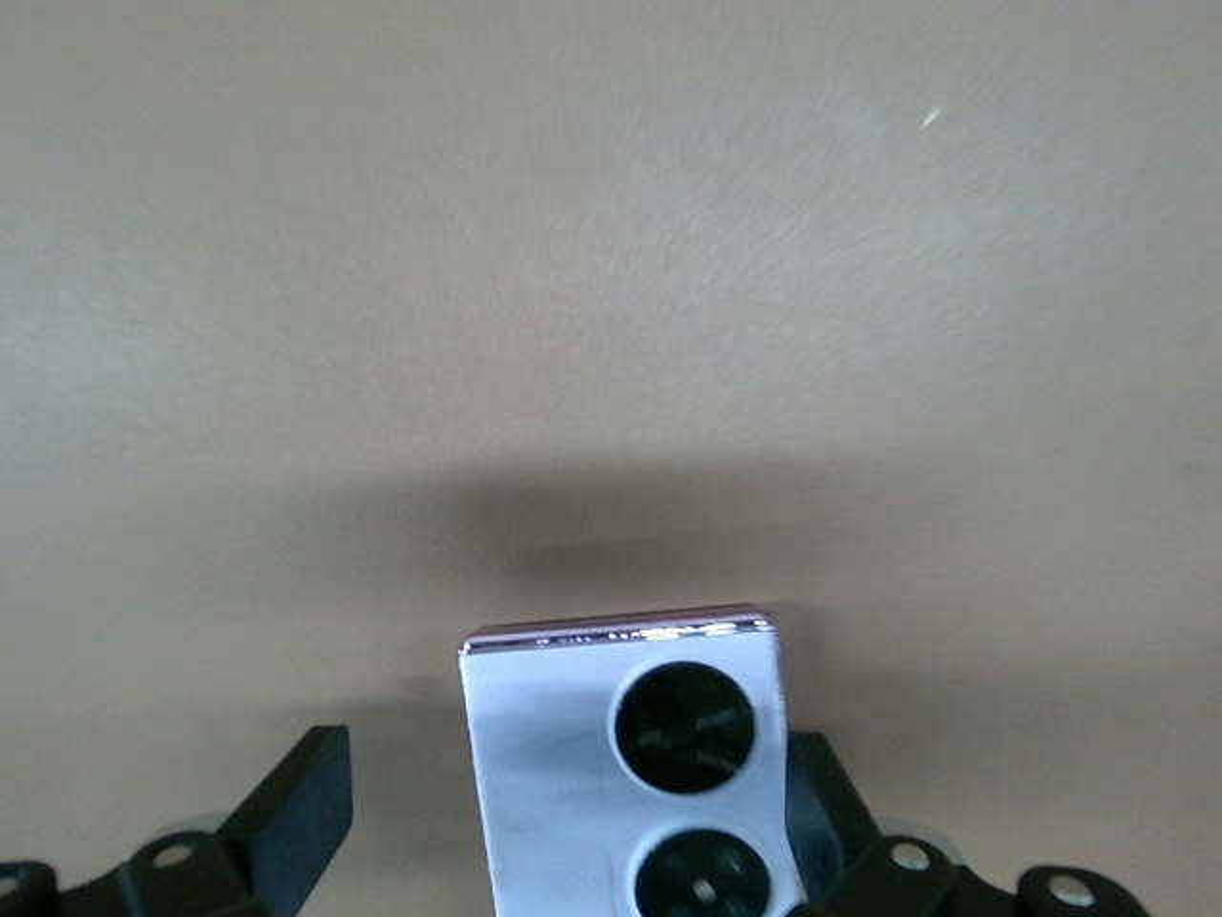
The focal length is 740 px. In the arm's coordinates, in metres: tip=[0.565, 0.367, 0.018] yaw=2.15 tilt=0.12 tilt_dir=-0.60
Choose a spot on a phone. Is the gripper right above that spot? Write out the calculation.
Phone: at (631, 734)
Spot straight below the gripper: (570, 746)
Gap right in the picture ~ 0.014 m
Gap up in the picture ~ 0.005 m
Picture right, in the arm's axes = (cos(yaw), sin(yaw)) = (cos(2.15), sin(2.15)) = (-0.547, 0.837)
Picture up, in the arm's axes = (-sin(yaw), cos(yaw)) = (-0.837, -0.547)
Move = gap right * picture right + gap up * picture up = 0.014 * (-0.547, 0.837) + 0.005 * (-0.837, -0.547) = (-0.012, 0.009) m
Goal = tip + move = (0.565, 0.367) + (-0.012, 0.009) = (0.553, 0.376) m
Length of the move = sqrt((-0.012)**2 + 0.009**2) = 0.015 m
Lined up (within 0.02 m)? 0.015 < 0.02, so yes
